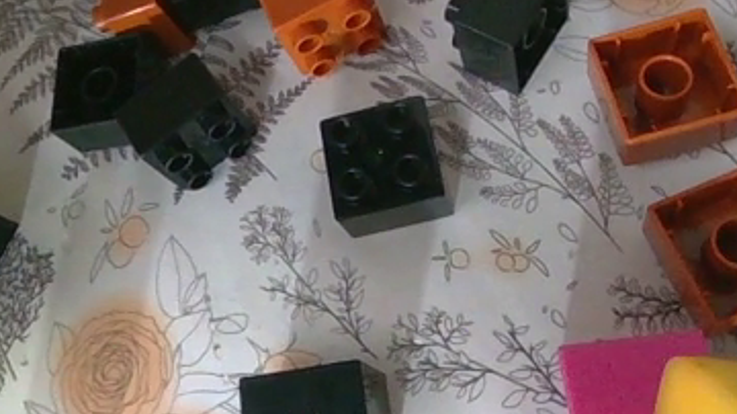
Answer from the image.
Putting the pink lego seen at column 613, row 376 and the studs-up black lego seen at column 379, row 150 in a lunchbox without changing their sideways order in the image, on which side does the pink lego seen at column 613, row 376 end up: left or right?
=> right
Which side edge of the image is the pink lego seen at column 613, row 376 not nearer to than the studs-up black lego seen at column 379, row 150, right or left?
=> left
